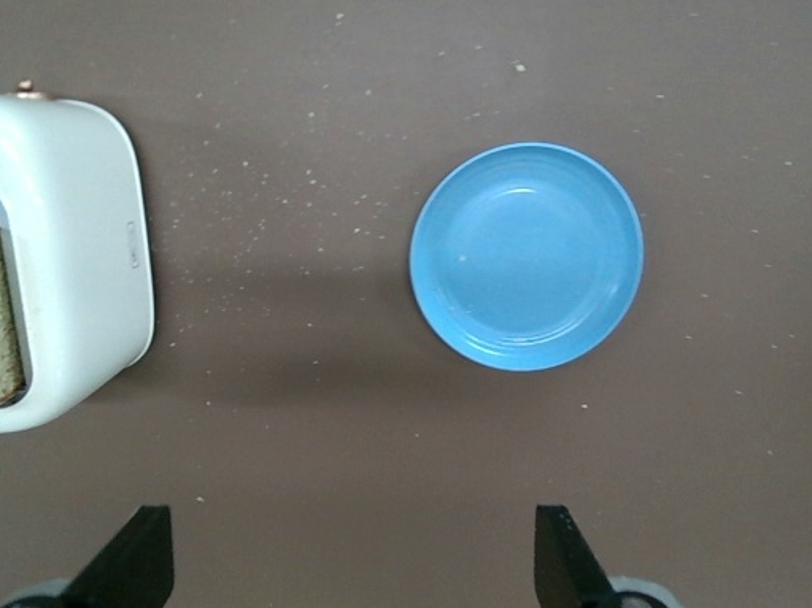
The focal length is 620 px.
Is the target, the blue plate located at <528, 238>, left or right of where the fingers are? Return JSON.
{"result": "right"}
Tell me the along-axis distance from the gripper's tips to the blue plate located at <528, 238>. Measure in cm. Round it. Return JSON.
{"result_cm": 38}
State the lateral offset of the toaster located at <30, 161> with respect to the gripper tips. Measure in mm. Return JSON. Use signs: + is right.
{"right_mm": -213}
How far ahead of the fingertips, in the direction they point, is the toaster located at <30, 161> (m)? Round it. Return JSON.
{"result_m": 0.22}
